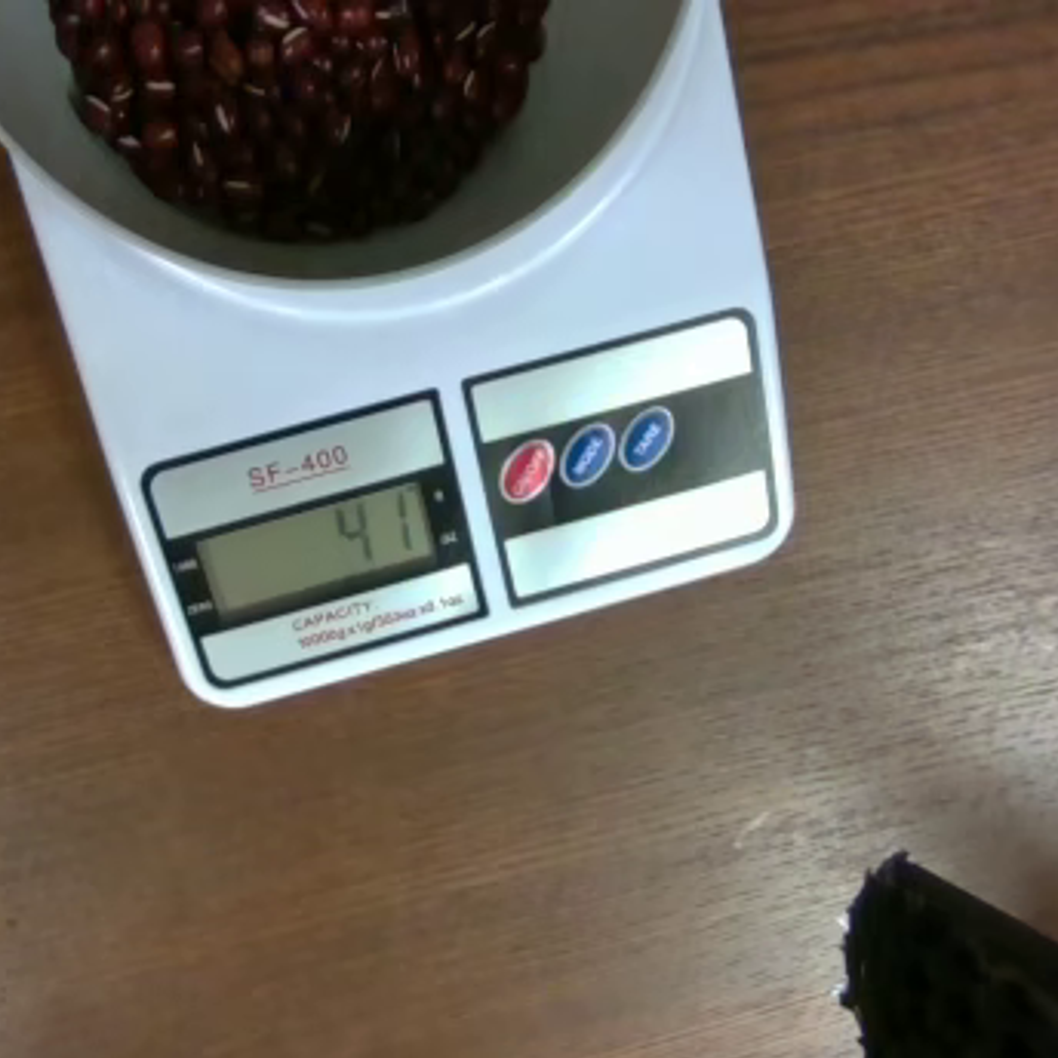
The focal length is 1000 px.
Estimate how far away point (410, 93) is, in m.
0.184
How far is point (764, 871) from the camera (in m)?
0.277
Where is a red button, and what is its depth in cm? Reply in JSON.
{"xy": [533, 462], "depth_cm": 22.9}
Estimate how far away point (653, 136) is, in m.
0.214
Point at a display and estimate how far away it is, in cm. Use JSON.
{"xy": [361, 539], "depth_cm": 22.9}
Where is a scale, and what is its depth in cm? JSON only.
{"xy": [450, 456], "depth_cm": 22.6}
